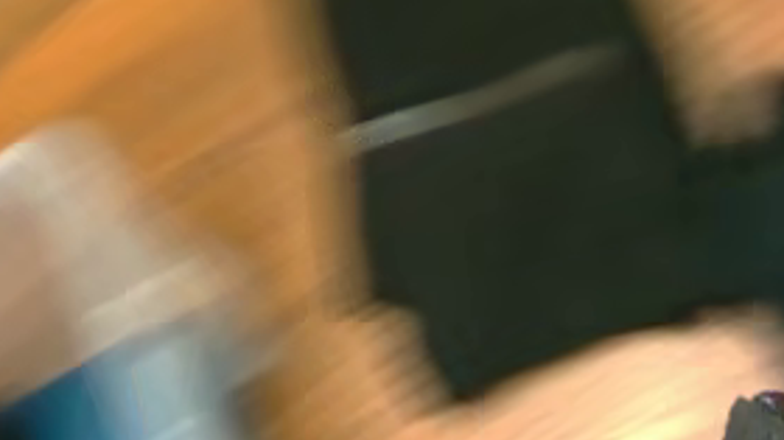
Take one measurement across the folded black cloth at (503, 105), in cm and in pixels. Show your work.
Actual size ~ 12.9 cm
Endpoints: (354, 162), (650, 50)
Size in the image = sqrt((650 - 354)**2 + (162 - 50)**2) = 316 px
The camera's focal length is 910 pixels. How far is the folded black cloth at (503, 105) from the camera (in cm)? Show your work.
Distance = focal length * actual size / size in the image = 910 * 12.9 / 316 = 37.1 cm
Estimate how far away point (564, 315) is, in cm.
36.0
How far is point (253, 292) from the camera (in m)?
0.444
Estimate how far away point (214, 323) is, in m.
0.445
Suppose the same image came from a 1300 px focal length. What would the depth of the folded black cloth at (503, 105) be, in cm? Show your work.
Distance = focal length * actual size / size in the image = 1300 * 12.9 / 316 = 53.1 cm
